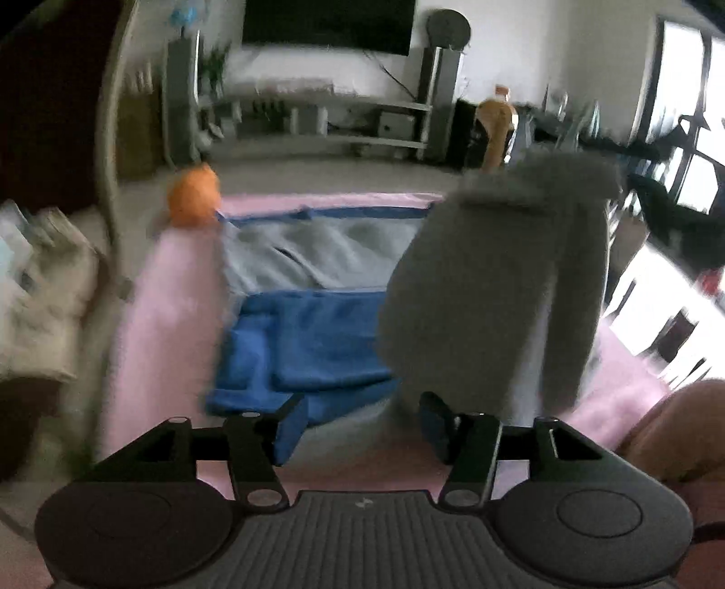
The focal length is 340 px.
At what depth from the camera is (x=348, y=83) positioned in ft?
6.51

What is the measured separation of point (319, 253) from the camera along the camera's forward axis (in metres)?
0.47

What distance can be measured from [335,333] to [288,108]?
221.6 centimetres

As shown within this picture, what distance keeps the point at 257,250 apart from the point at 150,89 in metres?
2.09

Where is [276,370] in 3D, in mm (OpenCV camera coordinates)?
(-79, 47, 292)

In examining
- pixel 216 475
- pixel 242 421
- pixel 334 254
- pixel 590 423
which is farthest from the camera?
pixel 334 254

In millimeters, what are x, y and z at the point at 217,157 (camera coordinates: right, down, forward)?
(-1048, -1143, 2029)

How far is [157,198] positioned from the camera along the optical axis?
60.51 inches

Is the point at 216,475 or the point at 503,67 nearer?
the point at 216,475

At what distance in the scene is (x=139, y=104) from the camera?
142.0 cm

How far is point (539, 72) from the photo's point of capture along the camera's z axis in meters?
2.06

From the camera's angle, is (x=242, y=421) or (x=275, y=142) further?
(x=275, y=142)

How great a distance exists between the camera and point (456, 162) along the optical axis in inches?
91.24

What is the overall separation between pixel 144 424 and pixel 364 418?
19.7cm

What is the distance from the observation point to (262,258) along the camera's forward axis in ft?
1.44

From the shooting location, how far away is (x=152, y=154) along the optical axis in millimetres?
1682

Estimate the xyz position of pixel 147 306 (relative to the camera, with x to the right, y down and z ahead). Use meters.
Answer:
(-0.268, -0.015, 0.354)

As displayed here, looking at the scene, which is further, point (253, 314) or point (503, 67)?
point (503, 67)

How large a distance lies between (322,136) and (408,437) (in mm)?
2254

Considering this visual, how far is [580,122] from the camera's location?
4.909ft

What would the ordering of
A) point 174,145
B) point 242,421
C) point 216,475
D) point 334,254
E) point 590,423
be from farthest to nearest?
point 174,145 > point 334,254 > point 590,423 > point 216,475 > point 242,421

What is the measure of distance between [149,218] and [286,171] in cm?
93.8

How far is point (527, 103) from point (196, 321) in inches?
123.64
